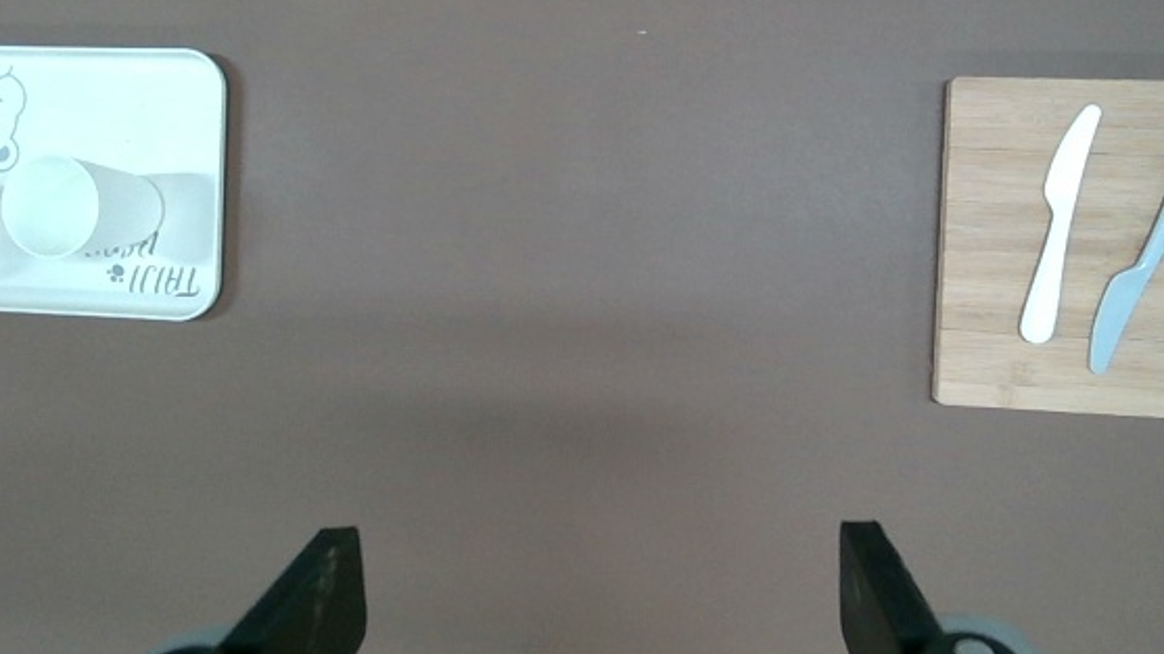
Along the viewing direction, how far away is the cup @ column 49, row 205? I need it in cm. 58.9cm
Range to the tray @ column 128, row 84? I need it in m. 0.662m
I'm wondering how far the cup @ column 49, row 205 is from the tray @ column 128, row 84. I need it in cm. 12.8cm
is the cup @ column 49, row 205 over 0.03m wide yes
